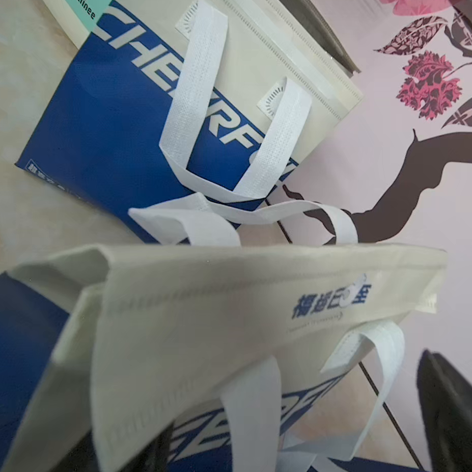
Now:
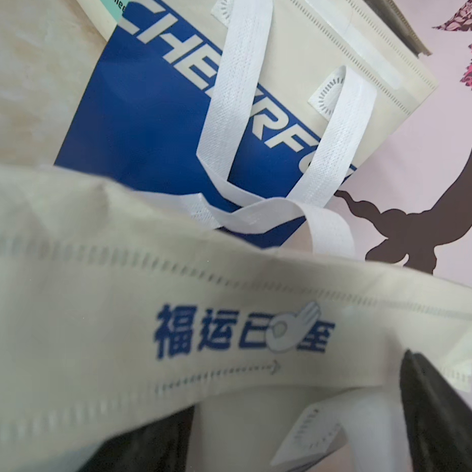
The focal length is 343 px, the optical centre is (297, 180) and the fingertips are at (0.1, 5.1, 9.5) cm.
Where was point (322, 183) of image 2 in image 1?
[266, 172]
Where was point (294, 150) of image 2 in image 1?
[245, 147]
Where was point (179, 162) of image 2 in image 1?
[143, 152]
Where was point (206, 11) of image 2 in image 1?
[171, 26]
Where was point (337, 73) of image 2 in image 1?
[281, 82]
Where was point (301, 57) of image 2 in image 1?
[251, 68]
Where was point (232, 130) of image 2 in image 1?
[190, 126]
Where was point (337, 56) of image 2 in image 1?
[281, 69]
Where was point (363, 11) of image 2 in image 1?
[302, 34]
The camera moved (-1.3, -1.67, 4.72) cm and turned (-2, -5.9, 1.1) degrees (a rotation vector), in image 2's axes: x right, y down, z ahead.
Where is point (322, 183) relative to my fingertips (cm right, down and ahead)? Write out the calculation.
Match in image 1: (266, 172)
Lens distortion: small, but non-square pixels can throw off triangulation
Depth by eye ~ 22.8 cm
Right of the camera = (x - centre x) * depth / focal length = (322 - 297) * 22.8 / 343 = 1.7 cm
Down from the camera = (y - centre y) * depth / focal length = (183 - 180) * 22.8 / 343 = 0.2 cm
From the fingertips = (right, down, depth) - fingertips = (1.7, 0.2, 22.8) - (0.1, 5.1, 9.5) = (1.6, -4.9, 13.3) cm
If I closed now, would that point be between the fingertips? no
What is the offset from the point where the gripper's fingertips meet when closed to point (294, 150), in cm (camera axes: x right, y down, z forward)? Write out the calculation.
Match in image 1: (245, 147)
Lens distortion: small
Without the rotation = (245, 147) rotated by (2, 5.9, -1.1) degrees = (280, 136)
Parallax in x = 280 - 294 = -14 px
Pixels from centre = 280 - 297 = -17 px
Depth = (focal length * move right - pixels from centre * move ahead) / parallax = (343 * (-1.3) - (-17) * 4.72) / (-14) = (-445.9 - (-80.24)) / (-14) = -365.66 / (-14) = 26.1 cm
Right of the camera ~ -0.2 cm
Down from the camera ~ -2.1 cm
From the fingertips = (right, down, depth) - fingertips = (-0.2, -2.1, 26.1) - (0.1, 5.1, 9.5) = (-0.3, -7.2, 16.6) cm
If I closed now, would that point be between the fingertips? no
